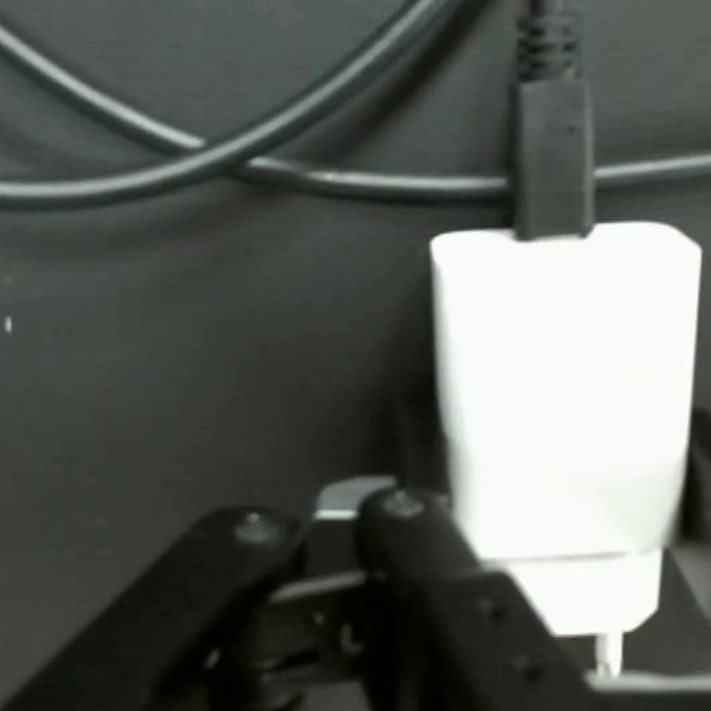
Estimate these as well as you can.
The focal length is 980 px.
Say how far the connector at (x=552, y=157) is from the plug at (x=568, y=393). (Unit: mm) Just about 35 millimeters.
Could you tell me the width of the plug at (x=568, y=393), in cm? 3.7 centimeters
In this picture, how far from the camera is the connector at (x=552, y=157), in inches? Depth: 5.7 inches.
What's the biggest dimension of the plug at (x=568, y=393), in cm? Roughly 6.5 centimeters.
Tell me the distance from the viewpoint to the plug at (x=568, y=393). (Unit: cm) 14.7 centimeters or so.
